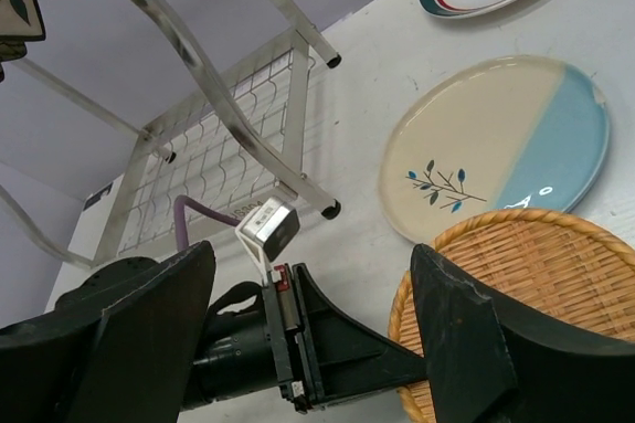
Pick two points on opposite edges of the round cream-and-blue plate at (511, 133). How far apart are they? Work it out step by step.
Actual size ≈ 20.4 cm
Edges: (381, 168), (607, 117)
Size in pixels = √((607 − 381)² + (168 − 117)²) = 232 px
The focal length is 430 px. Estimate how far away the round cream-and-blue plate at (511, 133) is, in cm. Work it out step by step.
Depth = focal length × actual size / size in pixels = 430 × 20.4 / 232 = 37.8 cm
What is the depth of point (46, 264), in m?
0.923
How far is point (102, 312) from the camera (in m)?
0.084
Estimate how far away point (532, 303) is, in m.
0.295
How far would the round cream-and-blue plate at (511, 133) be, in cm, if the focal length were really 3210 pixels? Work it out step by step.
Depth = focal length × actual size / size in pixels = 3210 × 20.4 / 232 = 282.3 cm
